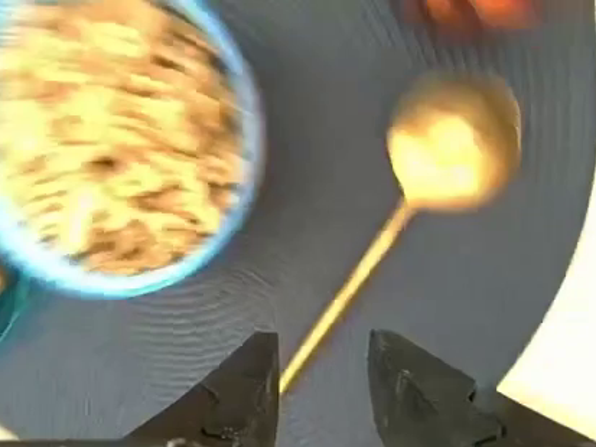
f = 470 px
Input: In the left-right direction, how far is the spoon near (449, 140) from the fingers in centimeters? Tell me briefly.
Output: 5.7 centimeters to the right or so.
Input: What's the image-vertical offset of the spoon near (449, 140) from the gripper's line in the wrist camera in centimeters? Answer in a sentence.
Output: Jog 3.5 centimeters up.
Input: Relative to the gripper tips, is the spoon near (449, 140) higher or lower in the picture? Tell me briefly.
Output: In the picture, the spoon near (449, 140) appears higher than the gripper tips.
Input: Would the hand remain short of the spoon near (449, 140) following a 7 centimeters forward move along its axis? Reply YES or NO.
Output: YES
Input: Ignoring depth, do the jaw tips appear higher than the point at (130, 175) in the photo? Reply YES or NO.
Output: NO.
